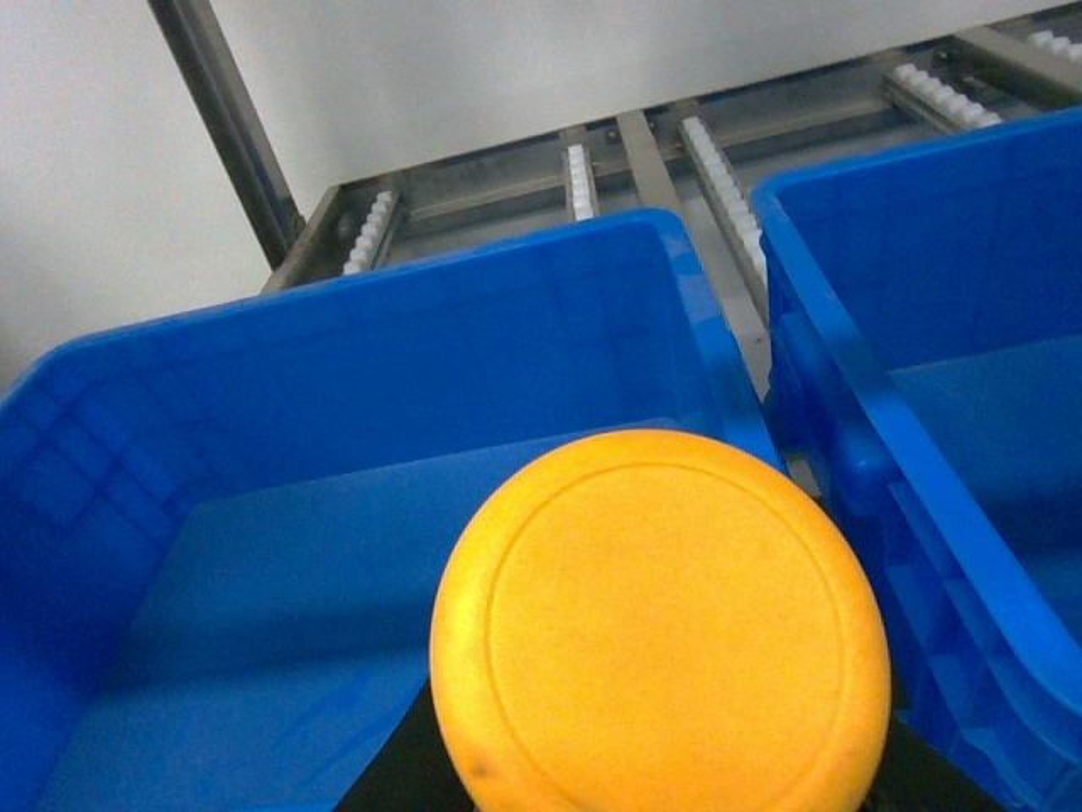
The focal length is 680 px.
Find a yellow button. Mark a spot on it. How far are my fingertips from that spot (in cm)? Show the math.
Where the fingertips would meet: pixel (613, 575), depth: about 10.0 cm
Yellow button: pixel (660, 641), depth: about 6.4 cm
Forward = object depth - fingertip depth = 6.4 - 10.0 = -3.6 cm
Right of the fingertips: about 0.1 cm
Down from the fingertips: about -0.2 cm
Distance = sqrt(forward^2 + right^2 + down^2) = sqrt((-3.6)^2 + 0.1^2 + (-0.2)^2) = 3.6 cm
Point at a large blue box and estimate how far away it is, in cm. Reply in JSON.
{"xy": [925, 263], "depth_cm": 41.5}
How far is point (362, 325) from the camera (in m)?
0.438
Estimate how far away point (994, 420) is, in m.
0.424
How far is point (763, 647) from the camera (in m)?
0.063
